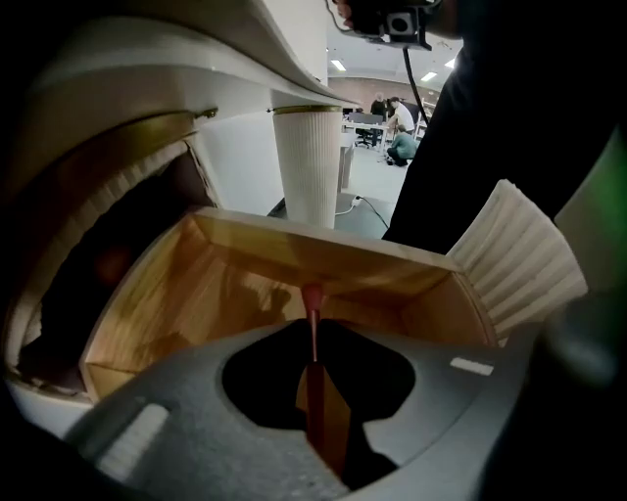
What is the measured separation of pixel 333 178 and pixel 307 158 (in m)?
0.17

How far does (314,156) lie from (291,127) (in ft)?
0.47

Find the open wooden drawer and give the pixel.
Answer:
(186, 293)

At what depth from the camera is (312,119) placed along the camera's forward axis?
0.42m

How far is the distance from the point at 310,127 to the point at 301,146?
0.08 meters

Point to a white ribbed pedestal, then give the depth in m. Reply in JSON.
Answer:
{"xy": [308, 161], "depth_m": 0.552}

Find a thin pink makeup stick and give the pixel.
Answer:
(312, 311)

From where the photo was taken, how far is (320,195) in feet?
2.21

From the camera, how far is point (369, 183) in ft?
6.17

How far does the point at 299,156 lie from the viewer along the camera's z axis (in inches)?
21.23

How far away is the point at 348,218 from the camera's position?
3.638 feet

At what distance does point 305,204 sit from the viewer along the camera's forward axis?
2.296 ft

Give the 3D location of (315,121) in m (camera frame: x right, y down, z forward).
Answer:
(0.007, -0.450, 0.431)

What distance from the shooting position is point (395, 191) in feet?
5.83

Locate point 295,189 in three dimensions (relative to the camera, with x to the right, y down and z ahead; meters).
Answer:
(-0.087, -0.272, 0.654)

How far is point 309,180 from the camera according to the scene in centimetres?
61.1

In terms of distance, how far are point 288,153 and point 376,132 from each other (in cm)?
362.7

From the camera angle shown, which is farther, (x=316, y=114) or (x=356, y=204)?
(x=356, y=204)
